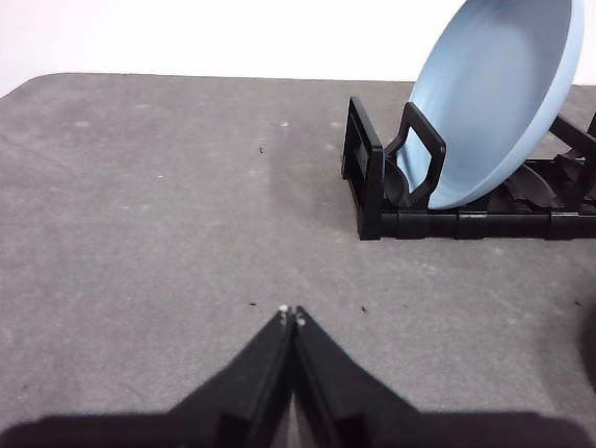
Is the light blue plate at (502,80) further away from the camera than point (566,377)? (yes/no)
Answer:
yes
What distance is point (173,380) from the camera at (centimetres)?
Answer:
25.5 cm
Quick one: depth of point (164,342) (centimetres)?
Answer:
27.6 cm
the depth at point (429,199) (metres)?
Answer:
0.372 m
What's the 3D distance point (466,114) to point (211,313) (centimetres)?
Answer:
27.2 cm
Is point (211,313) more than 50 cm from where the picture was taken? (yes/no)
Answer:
no
